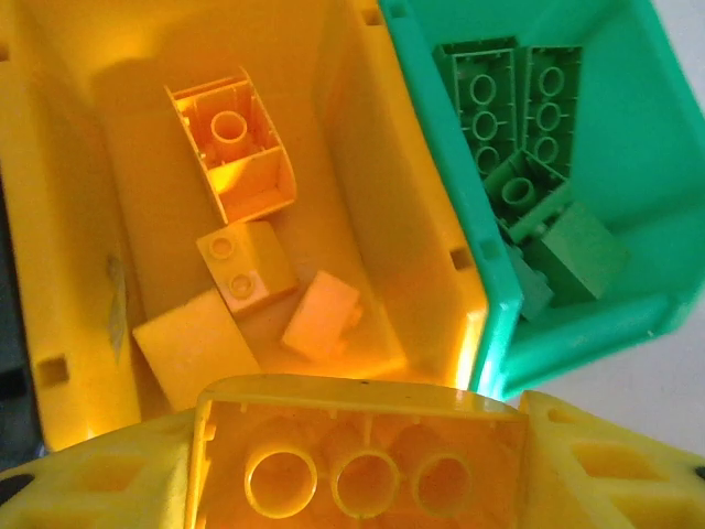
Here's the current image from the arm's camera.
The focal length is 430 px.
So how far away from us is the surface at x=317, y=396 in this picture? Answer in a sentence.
The surface at x=317, y=396 appears at a camera distance of 7.2 centimetres.
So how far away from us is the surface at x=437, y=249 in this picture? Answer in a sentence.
The surface at x=437, y=249 appears at a camera distance of 13.6 centimetres.
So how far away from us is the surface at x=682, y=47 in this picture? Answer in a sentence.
The surface at x=682, y=47 appears at a camera distance of 29.2 centimetres.
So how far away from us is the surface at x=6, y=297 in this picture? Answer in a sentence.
The surface at x=6, y=297 appears at a camera distance of 10.6 centimetres.
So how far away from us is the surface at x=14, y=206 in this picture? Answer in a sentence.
The surface at x=14, y=206 appears at a camera distance of 11.0 centimetres.
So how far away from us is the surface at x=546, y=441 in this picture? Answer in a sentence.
The surface at x=546, y=441 appears at a camera distance of 6.7 centimetres.
